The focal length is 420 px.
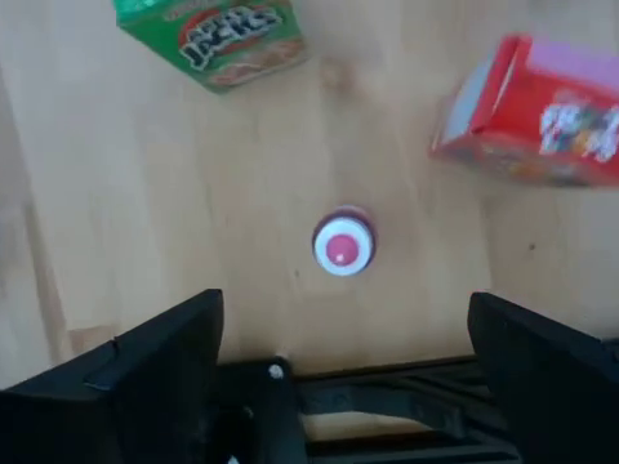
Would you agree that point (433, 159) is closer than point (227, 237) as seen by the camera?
Yes

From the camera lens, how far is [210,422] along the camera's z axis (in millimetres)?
267

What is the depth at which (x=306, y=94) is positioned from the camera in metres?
0.288

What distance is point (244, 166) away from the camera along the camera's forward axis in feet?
0.982

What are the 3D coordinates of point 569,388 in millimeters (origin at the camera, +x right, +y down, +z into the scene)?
(44, 27, 71)

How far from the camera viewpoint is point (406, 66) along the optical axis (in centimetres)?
27.8

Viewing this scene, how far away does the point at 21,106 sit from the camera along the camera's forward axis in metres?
0.316

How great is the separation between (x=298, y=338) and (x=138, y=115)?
20.2 cm

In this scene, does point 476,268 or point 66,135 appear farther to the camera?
point 66,135

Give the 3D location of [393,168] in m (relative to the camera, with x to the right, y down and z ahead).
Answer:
(0.058, -0.044, 0.286)

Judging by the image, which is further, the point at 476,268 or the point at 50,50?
the point at 50,50

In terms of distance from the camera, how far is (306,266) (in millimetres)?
302

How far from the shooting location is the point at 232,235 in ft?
1.005

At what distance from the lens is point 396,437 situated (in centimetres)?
29.7

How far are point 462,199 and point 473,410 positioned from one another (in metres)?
0.133

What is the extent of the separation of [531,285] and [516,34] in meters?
0.165

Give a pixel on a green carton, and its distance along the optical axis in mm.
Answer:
[214, 31], 210 mm

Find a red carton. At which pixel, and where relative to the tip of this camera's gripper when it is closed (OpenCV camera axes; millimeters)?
(565,114), offset (86, -64, 46)

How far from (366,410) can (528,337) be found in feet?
0.723

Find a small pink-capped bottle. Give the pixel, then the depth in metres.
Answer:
[343,245], 0.195 metres
